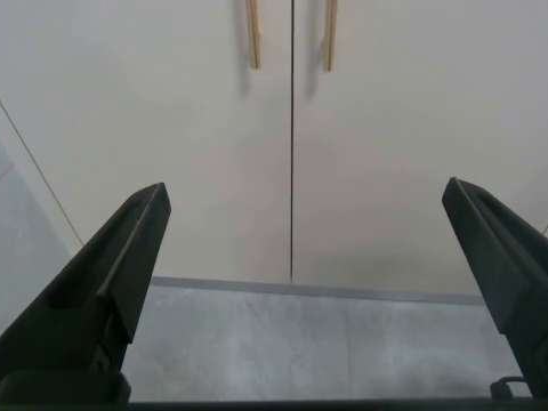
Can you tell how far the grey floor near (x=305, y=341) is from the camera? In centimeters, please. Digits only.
71.0
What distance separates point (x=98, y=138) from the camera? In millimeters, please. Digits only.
499
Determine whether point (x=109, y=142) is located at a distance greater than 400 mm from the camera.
Yes
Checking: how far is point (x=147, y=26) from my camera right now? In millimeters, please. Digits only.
395
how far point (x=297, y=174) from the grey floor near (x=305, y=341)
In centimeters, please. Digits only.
36.9
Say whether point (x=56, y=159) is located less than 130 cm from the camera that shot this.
Yes
